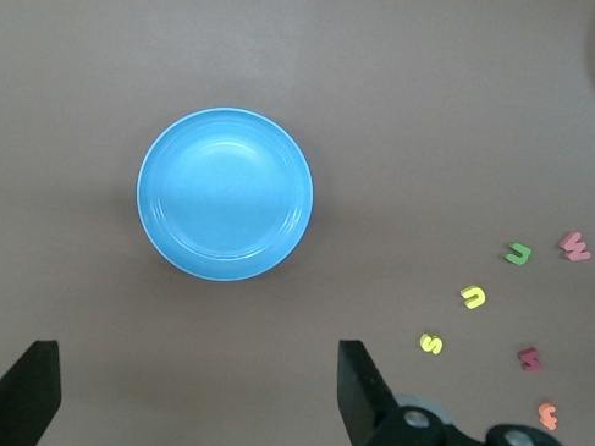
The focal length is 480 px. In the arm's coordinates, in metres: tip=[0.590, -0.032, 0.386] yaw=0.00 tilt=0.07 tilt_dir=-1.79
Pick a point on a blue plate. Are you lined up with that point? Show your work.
Blue plate: pixel (224, 187)
Going straight down, the gripper lands at: (225, 174)
Offset right in the picture ≈ -0.002 m
Offset up in the picture ≈ -0.015 m
Picture right, in the arm's axes = (cos(yaw), sin(yaw)) = (cos(0.00), sin(0.00)) = (1.000, 0.000)
Picture up, in the arm's axes = (-sin(yaw), cos(yaw)) = (0.000, 1.000)
Move = offset right × picture right + offset up × picture up = -0.002 × (1.000, 0.000) + (-0.015) × (0.000, 1.000) = (-0.002, -0.015) m
Goal = tip + move = (0.590, -0.032) + (-0.002, -0.015) = (0.588, -0.047) m
Distance to move = √((-0.002)² + (-0.015)²) = 0.015 m
Lined up (within 0.02 m)? 0.015 < 0.02, so yes
